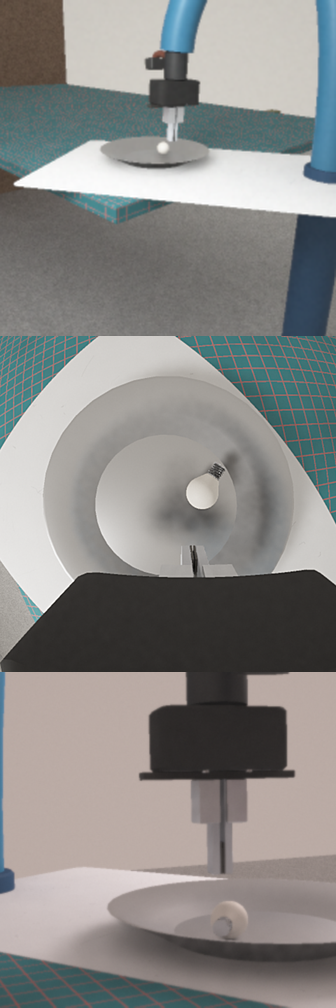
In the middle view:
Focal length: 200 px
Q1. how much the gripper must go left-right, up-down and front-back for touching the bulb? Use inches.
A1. right: 0.4 inches; up: 1.9 inches; forward: 0.6 inches

